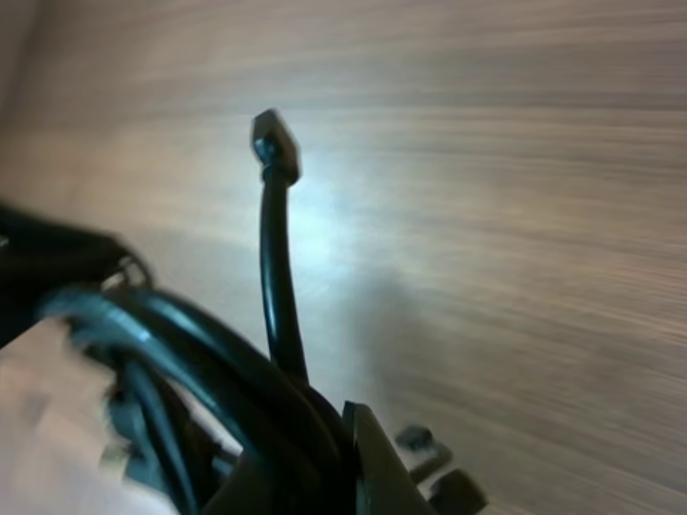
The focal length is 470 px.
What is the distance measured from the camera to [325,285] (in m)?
0.405

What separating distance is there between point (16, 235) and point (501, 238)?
0.303 meters

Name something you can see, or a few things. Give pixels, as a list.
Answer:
- cables (229, 379)
- small black plug (276, 140)

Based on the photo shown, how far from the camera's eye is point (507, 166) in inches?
14.12

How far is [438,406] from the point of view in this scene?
1.130 feet

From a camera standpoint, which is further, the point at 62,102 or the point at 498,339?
the point at 62,102

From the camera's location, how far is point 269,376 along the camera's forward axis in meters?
0.083

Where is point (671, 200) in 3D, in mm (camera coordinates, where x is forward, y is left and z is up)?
(308, -214, 37)

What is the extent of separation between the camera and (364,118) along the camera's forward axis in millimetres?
424

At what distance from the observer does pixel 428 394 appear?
34.9cm

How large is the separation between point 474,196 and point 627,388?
0.543 ft

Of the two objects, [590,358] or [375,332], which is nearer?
[590,358]

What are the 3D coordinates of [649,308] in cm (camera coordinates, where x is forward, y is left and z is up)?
(30.1, -19.5, -3.2)

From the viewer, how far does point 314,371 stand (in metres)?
0.393

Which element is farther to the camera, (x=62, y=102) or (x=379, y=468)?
(x=62, y=102)

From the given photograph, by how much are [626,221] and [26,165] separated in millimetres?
750

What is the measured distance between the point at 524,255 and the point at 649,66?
6.16 inches

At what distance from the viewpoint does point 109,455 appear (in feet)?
1.554
